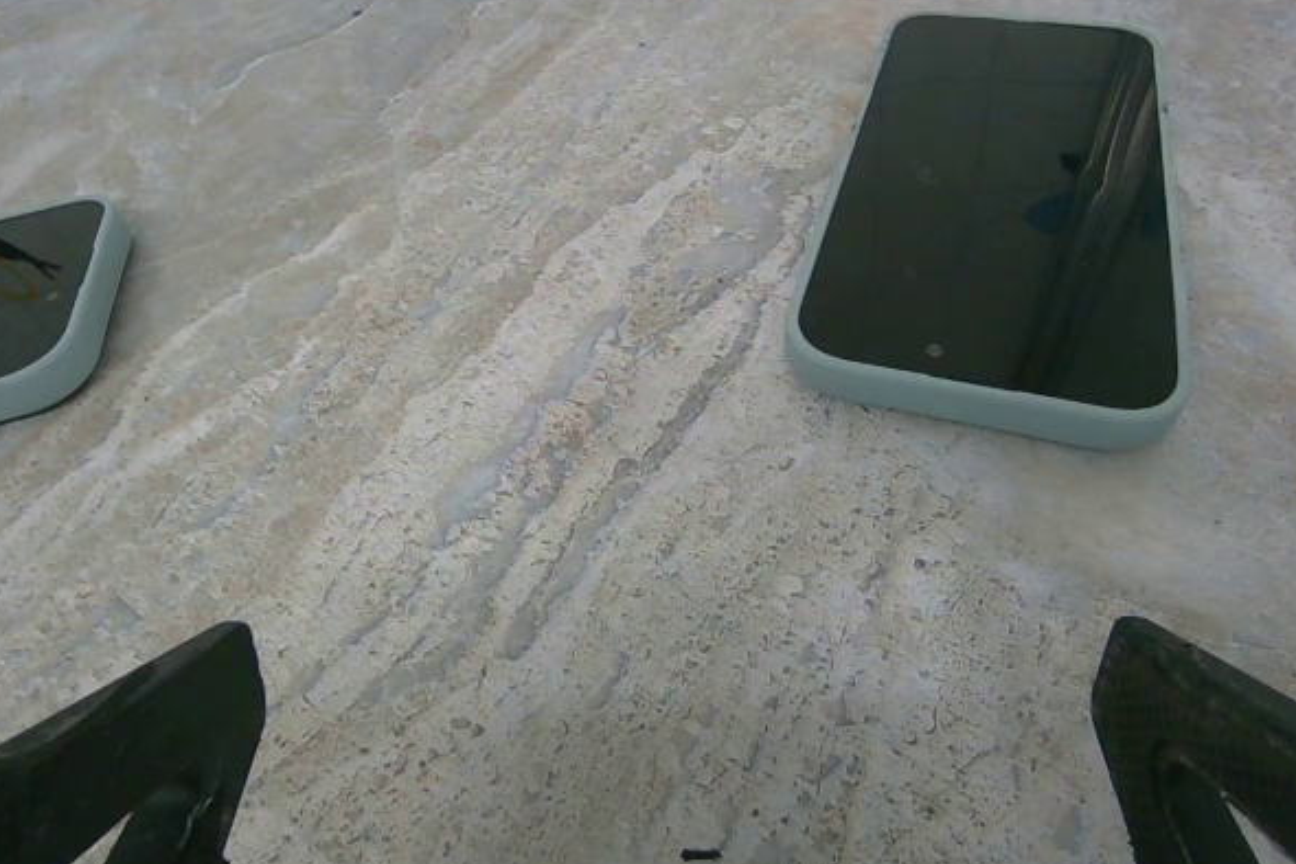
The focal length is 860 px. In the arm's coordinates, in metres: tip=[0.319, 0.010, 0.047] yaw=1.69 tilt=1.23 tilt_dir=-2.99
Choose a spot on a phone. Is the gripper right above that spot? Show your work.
Phone: at (992, 277)
Where the gripper would land: (707, 789)
Offset right in the image ≈ 0.061 m
Offset up in the image ≈ 0.092 m
Image right, in the arm's axes = (cos(yaw), sin(yaw)) = (cos(1.69), sin(1.69)) = (-0.119, 0.993)
Image up, in the arm's axes = (-sin(yaw), cos(yaw)) = (-0.993, -0.119)
Move = offset right × image right + offset up × image up = 0.061 × (-0.119, 0.993) + 0.092 × (-0.993, -0.119) = (-0.099, 0.050) m
Target = tip + move = (0.319, 0.010) + (-0.099, 0.050) = (0.220, 0.060) m
Length of the move = √((-0.099)² + 0.050²) = 0.111 m
Lined up (within 0.02 m)? 0.111 ≥ 0.02, so no
